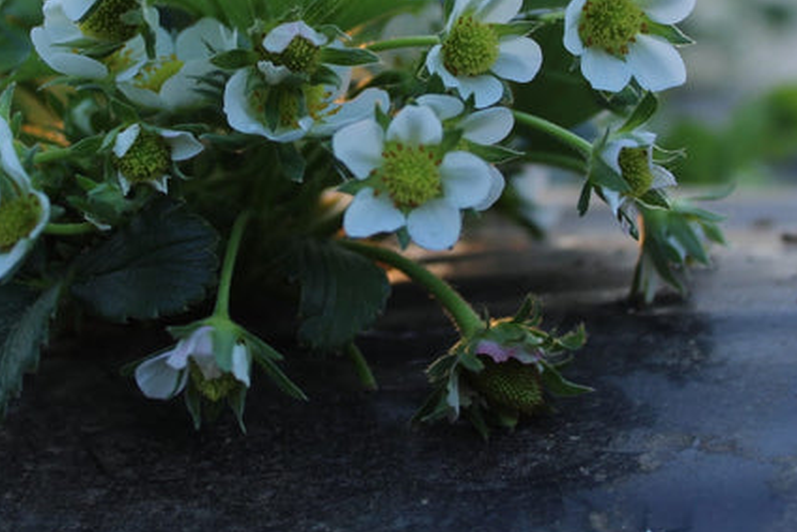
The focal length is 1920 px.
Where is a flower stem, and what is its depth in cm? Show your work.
Pixel: (423, 282)
Edges: (343, 239), (482, 324)
Apparent size = √((482 − 343)² + (324 − 239)²) = 163 px
Actual size ≈ 2.8 cm
Distance = focal length × actual size / apparent size = 1920 × 2.8 / 163 = 33.0 cm
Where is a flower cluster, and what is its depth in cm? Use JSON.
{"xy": [232, 96], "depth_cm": 30.3}
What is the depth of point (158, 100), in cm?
31.9
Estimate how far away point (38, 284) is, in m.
0.324
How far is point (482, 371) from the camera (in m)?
0.316
